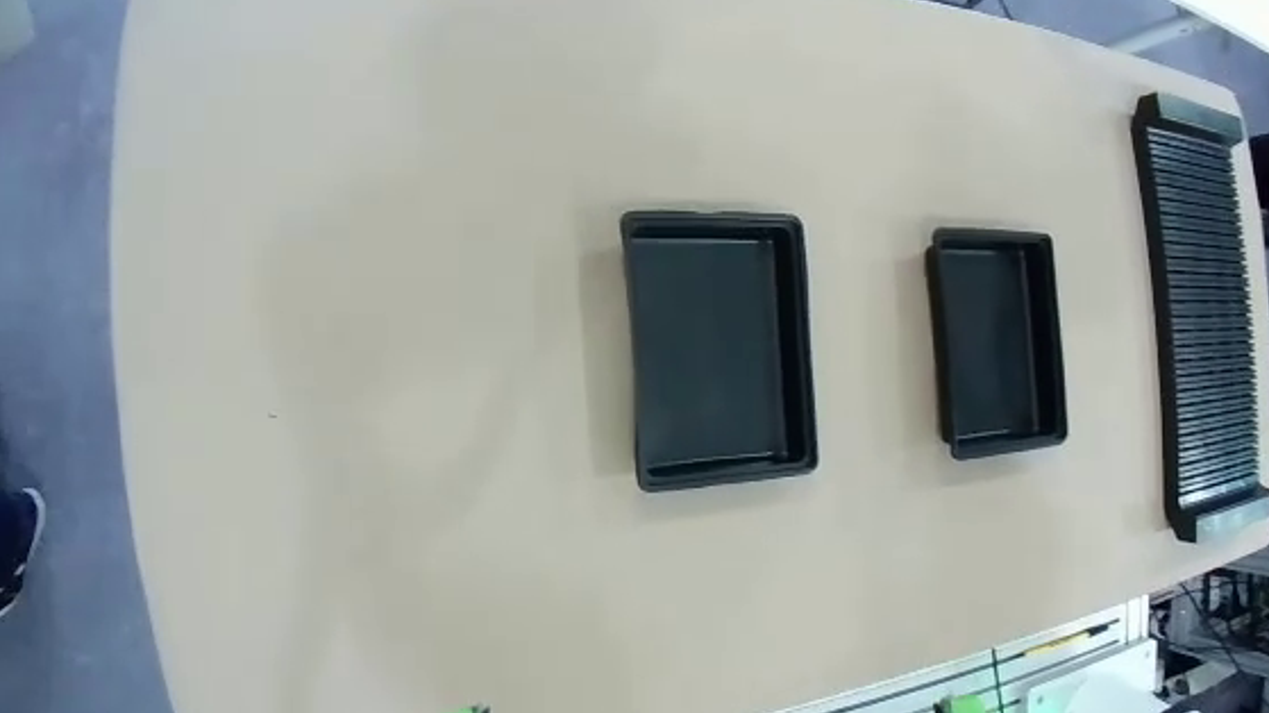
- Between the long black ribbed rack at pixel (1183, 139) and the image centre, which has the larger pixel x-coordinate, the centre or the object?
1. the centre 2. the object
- 2. the object
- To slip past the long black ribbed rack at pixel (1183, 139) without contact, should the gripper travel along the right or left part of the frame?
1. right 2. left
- 2. left
